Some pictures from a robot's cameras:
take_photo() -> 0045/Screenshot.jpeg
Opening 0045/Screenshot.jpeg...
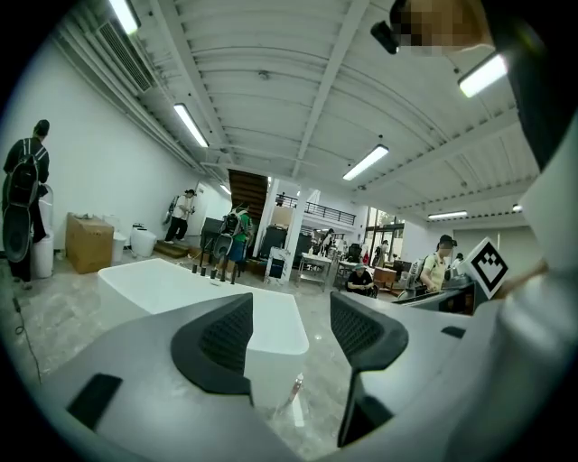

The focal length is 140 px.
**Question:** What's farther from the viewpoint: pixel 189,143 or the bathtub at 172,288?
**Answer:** pixel 189,143

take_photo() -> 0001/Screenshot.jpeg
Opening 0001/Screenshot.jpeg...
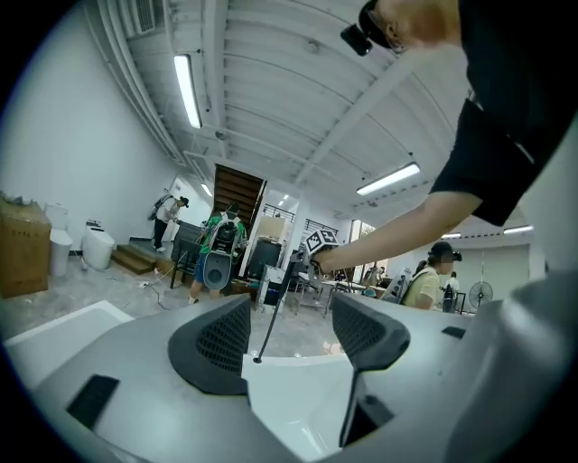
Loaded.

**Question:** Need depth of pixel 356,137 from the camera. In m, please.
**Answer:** 1.65 m

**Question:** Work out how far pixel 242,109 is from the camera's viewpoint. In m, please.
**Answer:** 1.61 m

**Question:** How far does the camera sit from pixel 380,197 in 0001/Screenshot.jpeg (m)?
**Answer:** 2.90 m

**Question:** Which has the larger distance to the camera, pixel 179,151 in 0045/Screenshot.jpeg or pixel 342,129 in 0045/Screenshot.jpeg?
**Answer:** pixel 179,151 in 0045/Screenshot.jpeg

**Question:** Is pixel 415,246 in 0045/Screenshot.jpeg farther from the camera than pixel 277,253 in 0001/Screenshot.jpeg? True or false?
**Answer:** true

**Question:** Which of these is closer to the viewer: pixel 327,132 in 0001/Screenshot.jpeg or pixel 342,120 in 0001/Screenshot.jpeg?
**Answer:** pixel 342,120 in 0001/Screenshot.jpeg

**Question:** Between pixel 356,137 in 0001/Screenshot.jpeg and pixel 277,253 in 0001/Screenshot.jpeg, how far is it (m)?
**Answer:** 2.71 m

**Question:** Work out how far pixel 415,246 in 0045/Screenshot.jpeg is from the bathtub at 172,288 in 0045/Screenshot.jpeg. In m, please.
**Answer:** 7.30 m

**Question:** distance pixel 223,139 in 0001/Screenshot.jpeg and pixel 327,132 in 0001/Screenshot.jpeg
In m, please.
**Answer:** 1.64 m

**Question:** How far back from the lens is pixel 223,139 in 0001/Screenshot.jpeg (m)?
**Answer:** 1.84 m

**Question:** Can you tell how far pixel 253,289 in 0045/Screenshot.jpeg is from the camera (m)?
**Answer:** 1.19 m

